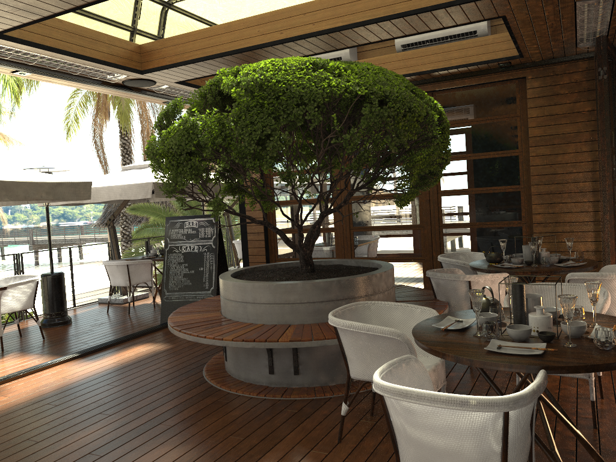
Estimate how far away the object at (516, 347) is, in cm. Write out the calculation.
Opposite edges: (487, 345), (557, 350)
Actual size ≈ 31.3 cm
Apparent size = √((557 − 487)² + (350 − 345)²) = 70 px
Focal length ≈ 530 px
Depth = focal length × actual size ÷ apparent size = 530 × 31.3 ÷ 70 = 237.0 cm
